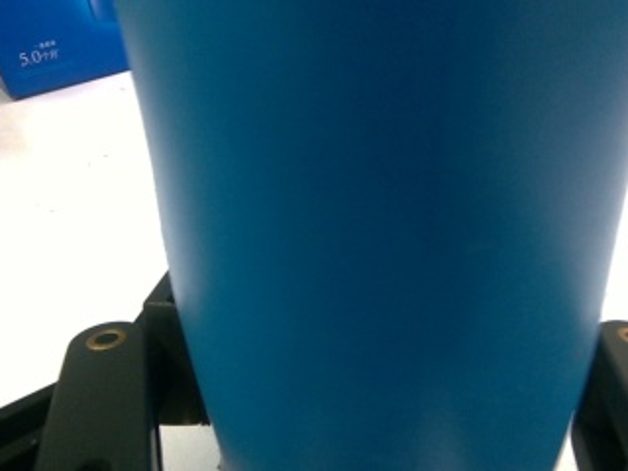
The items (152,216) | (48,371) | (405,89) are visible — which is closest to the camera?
(405,89)

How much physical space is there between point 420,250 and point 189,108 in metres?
0.030

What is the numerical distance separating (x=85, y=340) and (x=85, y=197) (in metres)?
0.225

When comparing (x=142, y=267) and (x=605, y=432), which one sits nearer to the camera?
(x=605, y=432)

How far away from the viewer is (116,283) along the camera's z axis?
0.204m

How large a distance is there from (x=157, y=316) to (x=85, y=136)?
0.317 metres

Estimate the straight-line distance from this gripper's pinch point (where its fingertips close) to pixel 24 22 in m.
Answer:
0.441

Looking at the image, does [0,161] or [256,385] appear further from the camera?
[0,161]

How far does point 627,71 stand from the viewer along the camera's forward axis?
0.042m

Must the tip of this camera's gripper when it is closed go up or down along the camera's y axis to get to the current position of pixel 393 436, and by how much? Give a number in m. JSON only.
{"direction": "down", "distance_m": 0.020}

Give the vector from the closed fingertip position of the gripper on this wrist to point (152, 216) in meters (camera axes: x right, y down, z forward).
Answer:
(-0.100, -0.017, 0.131)

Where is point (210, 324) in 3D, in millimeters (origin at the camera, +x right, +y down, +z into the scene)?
(-15, 13, 62)

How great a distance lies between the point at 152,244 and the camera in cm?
22.4

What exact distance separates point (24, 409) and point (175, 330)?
1.03 inches

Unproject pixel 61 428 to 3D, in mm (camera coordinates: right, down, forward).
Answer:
(-34, 26, 57)

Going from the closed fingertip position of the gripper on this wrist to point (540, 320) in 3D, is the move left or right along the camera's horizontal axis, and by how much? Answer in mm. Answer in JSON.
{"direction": "right", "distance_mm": 21}

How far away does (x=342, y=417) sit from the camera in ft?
0.186

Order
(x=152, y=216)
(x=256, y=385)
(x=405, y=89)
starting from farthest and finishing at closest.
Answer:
1. (x=152, y=216)
2. (x=256, y=385)
3. (x=405, y=89)

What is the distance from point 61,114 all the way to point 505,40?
433mm

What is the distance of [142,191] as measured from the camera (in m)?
0.266

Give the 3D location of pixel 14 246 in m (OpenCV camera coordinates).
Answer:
(-0.167, 0.006, 0.234)

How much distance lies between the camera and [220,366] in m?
0.065

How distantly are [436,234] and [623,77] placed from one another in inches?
0.93

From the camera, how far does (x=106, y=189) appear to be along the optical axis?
27.3cm

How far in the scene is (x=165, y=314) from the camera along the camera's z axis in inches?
3.11

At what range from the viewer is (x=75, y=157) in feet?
1.022

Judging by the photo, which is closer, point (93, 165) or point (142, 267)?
point (142, 267)
